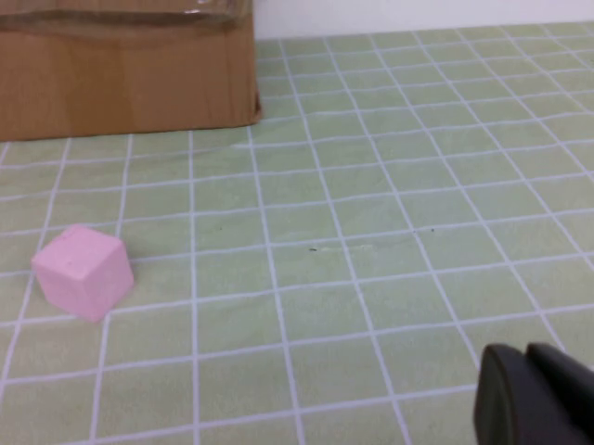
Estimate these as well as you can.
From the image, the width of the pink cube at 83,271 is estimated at 2.1 inches.
